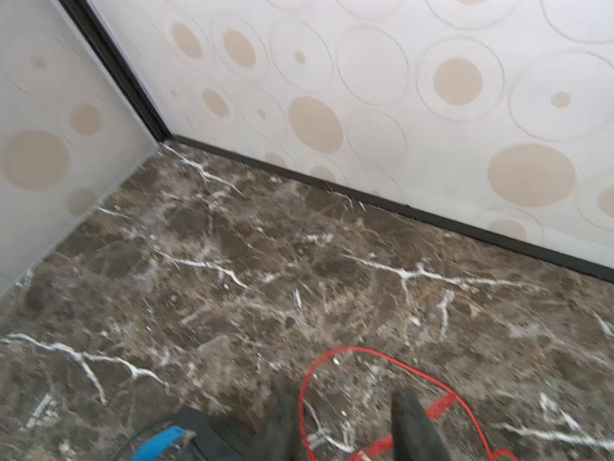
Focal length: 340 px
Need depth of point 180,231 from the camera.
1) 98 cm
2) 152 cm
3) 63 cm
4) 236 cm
3) 63 cm
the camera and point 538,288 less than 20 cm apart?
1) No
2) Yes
1) No
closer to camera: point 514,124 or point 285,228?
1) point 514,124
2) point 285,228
1) point 514,124
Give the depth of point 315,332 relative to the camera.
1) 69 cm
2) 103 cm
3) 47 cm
3) 47 cm
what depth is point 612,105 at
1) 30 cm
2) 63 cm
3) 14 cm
1) 30 cm
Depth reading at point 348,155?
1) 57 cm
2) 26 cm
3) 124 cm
1) 57 cm
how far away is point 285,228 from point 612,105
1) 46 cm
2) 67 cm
1) 46 cm
